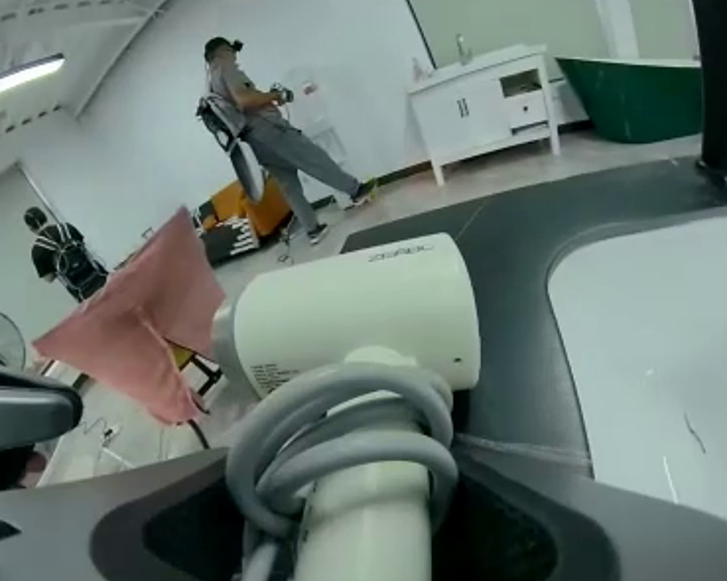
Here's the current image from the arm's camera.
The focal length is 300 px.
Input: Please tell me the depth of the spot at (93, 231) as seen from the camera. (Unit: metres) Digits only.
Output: 3.09
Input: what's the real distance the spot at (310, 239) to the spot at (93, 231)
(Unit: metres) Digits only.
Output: 3.20
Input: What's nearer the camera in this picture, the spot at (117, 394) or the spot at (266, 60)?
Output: spot at (117, 394)
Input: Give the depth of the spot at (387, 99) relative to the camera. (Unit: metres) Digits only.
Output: 2.43
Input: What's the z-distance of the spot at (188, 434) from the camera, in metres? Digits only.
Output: 1.28
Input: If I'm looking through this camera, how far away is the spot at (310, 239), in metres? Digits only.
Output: 2.47
